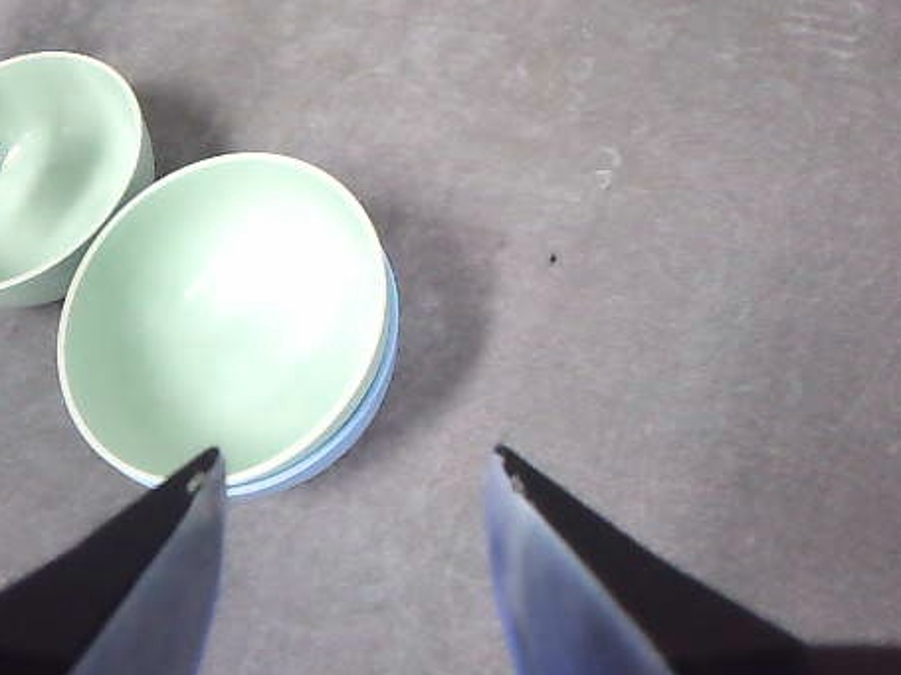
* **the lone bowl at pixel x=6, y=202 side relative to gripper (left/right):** left
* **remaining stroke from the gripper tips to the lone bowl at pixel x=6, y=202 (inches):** 13.1
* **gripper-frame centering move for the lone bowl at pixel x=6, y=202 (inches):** left by 7.1 / down by 1.9
